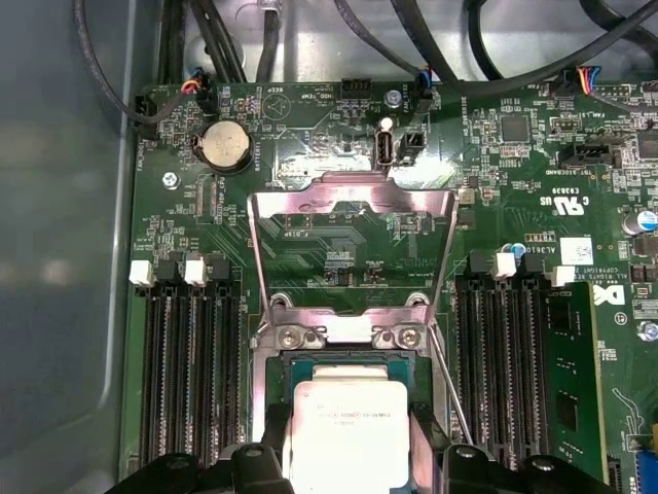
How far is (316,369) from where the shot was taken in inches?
6.12

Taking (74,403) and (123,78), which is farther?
(123,78)

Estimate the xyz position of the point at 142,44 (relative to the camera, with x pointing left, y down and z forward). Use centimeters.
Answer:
(8.4, -9.4, 18.4)

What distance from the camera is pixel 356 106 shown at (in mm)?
176

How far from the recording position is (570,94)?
0.174 metres

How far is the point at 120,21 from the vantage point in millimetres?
166

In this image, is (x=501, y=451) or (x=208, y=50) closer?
(x=501, y=451)

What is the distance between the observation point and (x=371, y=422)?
0.491 ft

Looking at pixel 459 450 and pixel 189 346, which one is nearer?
pixel 459 450

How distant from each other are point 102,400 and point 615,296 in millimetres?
206

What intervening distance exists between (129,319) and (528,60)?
0.699 ft

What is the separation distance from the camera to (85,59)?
144mm

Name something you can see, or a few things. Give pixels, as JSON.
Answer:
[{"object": "cpu cover", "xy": [350, 201]}]

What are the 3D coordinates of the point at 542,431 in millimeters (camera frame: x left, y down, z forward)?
(-82, 69, 154)

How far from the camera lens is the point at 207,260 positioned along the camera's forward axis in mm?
168

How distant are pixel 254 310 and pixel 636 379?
15.5 cm

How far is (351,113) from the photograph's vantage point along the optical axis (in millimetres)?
176

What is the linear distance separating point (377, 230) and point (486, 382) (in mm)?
73
